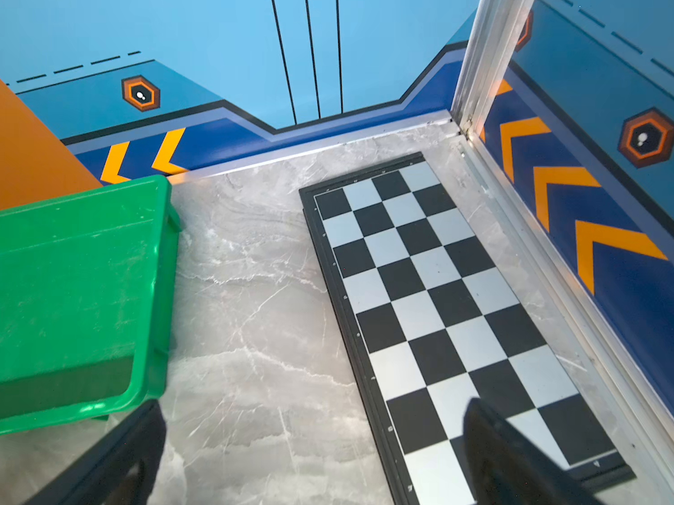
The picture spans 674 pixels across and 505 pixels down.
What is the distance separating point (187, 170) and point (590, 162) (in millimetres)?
527

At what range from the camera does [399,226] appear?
0.330 meters

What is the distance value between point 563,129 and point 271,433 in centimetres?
42.7

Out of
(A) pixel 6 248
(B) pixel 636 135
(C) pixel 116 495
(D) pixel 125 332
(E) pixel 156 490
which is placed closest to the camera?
(C) pixel 116 495

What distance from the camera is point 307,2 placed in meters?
0.333

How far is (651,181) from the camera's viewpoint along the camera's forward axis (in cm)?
28.3

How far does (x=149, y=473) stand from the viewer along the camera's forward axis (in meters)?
0.085

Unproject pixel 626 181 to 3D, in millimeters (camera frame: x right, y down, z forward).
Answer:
(269, -62, 304)

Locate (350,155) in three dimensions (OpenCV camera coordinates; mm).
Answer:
(18, -132, 438)

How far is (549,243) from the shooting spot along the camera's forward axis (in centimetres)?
40.6

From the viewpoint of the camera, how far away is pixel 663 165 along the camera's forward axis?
272 mm

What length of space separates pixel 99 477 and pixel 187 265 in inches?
13.01

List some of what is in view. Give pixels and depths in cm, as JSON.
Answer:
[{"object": "storage box", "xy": [30, 297], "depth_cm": 35.7}, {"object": "black-and-white chequered board", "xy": [428, 282], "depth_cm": 29.8}]

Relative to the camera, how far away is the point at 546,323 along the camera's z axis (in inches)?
12.31

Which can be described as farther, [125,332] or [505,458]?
[125,332]

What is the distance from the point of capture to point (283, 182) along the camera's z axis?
1.382 ft

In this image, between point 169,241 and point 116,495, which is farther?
point 169,241

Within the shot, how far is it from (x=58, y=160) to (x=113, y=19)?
0.729 ft
